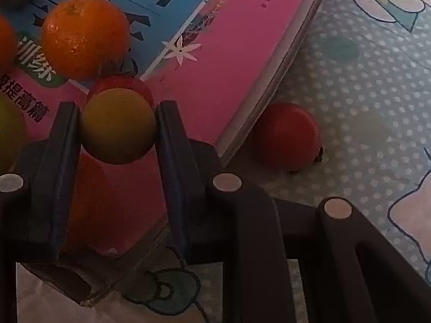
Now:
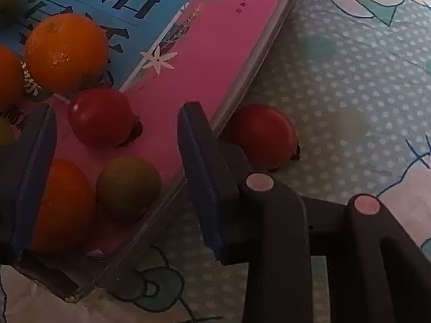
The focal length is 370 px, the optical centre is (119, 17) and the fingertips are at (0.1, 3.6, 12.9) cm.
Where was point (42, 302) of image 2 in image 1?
[47, 301]
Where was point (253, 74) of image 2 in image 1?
[282, 71]
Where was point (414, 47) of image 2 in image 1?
out of view
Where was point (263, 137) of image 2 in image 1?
[288, 137]
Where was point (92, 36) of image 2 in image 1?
[112, 21]
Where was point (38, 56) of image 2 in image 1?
[56, 39]
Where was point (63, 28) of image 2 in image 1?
[84, 11]
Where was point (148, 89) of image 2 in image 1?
[169, 80]
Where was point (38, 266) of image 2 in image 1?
[47, 265]
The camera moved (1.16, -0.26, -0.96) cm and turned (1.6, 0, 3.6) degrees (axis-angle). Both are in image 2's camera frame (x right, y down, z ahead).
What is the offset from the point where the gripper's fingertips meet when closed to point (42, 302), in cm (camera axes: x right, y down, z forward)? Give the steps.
In image 1: (47, 301)
Lens distortion: too large to triangulate
Estimated depth ~ 12.7 cm
Right of the camera ~ -3.5 cm
Down from the camera ~ 12.8 cm
Offset = (right, down, depth) - fingertips = (-3.5, 12.8, 12.7) - (0.1, 3.6, 12.9) = (-3.6, 9.2, -0.2) cm
Between the fingers? no
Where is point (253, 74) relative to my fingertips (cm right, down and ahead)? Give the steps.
In image 1: (282, 71)
Lens distortion: too large to triangulate
Estimated depth ~ 14.6 cm
Right of the camera ~ 5.6 cm
Down from the camera ~ 2.4 cm
Offset = (right, down, depth) - fingertips = (5.6, 2.4, 14.6) - (0.1, 3.6, 12.9) = (5.5, -1.2, 1.7) cm
Between the fingers? no
